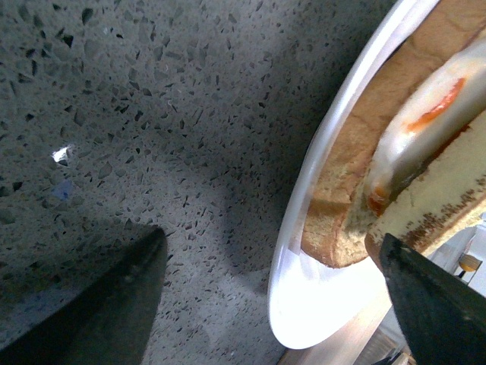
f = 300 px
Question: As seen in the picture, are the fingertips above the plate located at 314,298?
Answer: Yes.

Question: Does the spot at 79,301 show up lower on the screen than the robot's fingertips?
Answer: Yes.

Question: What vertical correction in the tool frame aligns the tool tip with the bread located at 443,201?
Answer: For the arm to point straight at the bread located at 443,201, its up/down shift in the gripper's own frame is 2 centimetres up.

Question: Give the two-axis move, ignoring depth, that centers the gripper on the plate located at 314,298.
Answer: For a straight-on approach to the plate located at 314,298, shift the end effector 3 centimetres right and 6 centimetres down.

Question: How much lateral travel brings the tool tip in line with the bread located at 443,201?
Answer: The left/right displacement of the bread located at 443,201 relative to the tool tip is 5 centimetres right.

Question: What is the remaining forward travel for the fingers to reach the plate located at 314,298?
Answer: The plate located at 314,298 lies ahead of the gripper tips, along the gripper axis, by 3 centimetres.

